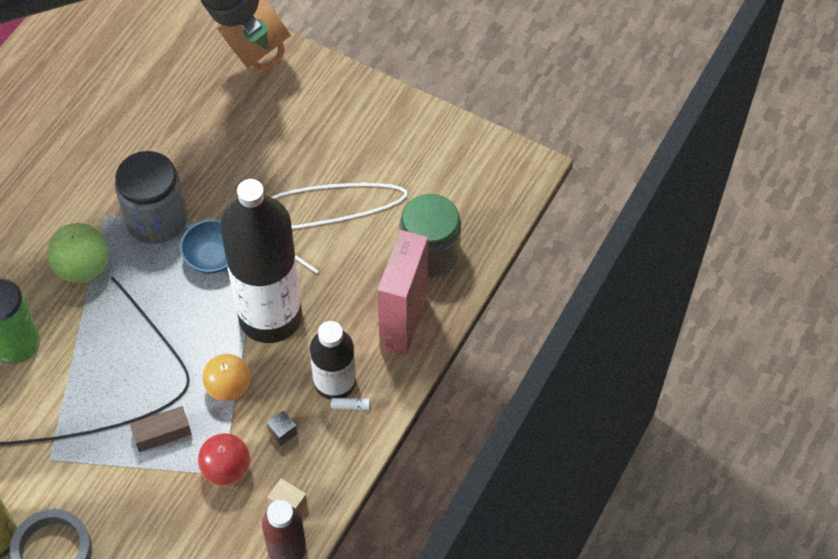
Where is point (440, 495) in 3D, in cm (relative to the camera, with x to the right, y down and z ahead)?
(3.7, 37.5, 273.5)

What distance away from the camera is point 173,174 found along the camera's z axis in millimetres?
2133

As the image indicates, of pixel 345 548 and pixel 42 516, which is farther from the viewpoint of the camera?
pixel 345 548

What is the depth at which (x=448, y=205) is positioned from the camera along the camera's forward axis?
2134 mm

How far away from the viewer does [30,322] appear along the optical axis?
2.076 meters

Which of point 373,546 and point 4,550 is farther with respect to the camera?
point 373,546

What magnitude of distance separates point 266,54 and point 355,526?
2.845ft

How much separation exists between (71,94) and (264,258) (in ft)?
1.879

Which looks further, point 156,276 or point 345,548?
point 345,548

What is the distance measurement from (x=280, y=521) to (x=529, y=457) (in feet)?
1.385

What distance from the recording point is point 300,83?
2.354 m

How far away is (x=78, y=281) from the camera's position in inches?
84.57

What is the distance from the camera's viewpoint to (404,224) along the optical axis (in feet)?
6.953

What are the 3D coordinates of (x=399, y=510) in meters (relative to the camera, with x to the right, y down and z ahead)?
(-0.034, 0.399, 2.721)

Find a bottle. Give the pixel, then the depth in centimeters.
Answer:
(284, 532), 189.6 centimeters

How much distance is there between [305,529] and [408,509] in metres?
0.736

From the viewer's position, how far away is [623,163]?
3.085 meters

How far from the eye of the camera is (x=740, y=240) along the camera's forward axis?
2998mm
